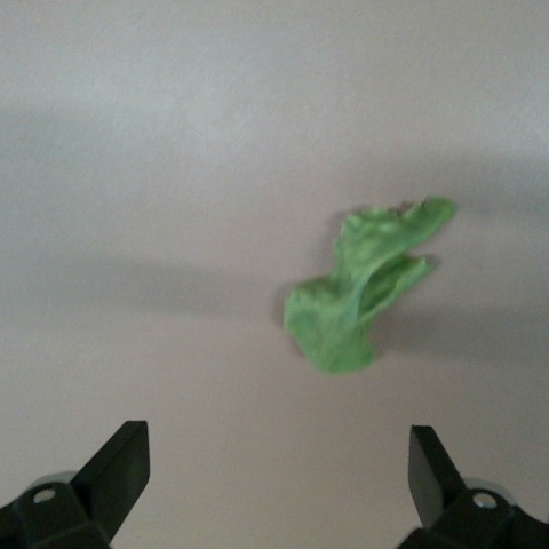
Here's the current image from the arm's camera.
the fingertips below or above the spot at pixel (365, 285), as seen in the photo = below
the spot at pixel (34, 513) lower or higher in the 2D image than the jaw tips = lower
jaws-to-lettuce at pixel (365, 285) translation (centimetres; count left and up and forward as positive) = [-4.4, 5.0, 10.1]
